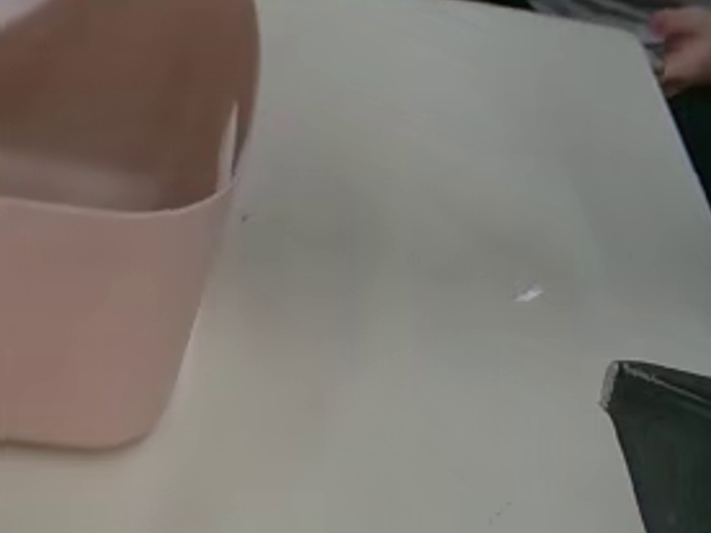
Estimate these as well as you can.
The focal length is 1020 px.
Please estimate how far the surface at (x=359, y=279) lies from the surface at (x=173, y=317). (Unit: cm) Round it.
Around 14 cm, point to point.
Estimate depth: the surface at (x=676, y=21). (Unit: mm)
Depth: 964 mm.
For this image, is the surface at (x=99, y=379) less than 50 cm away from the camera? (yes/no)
yes
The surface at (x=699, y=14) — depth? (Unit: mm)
It's about 968 mm away.
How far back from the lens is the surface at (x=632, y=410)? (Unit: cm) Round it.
10 cm.
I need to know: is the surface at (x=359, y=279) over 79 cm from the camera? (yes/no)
no
